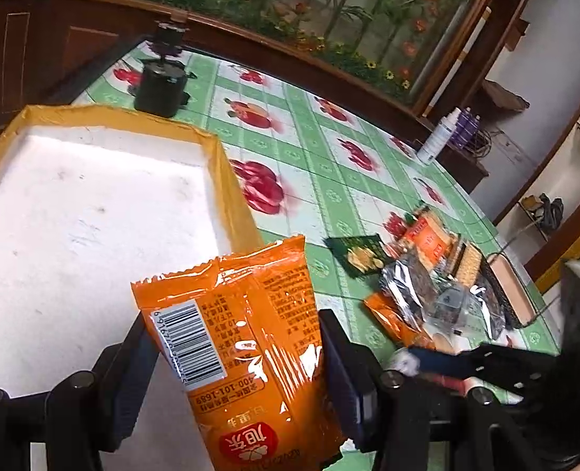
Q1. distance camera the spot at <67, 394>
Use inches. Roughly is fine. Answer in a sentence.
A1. In this image, the depth of the spot at <67, 394> is roughly 2 in.

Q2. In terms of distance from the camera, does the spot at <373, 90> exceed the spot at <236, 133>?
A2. yes

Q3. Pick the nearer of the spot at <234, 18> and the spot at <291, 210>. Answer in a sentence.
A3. Between the spot at <234, 18> and the spot at <291, 210>, the one closer to the camera is the spot at <291, 210>.

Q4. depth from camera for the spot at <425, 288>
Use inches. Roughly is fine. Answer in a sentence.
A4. The z-distance from the camera to the spot at <425, 288> is 12 in.

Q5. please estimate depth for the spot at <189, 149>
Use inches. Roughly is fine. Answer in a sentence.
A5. Looking through the camera, the spot at <189, 149> is about 11 in away.

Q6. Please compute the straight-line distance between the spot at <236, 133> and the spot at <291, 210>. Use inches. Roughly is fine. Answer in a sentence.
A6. Going straight from the spot at <236, 133> to the spot at <291, 210> covers 6 in.

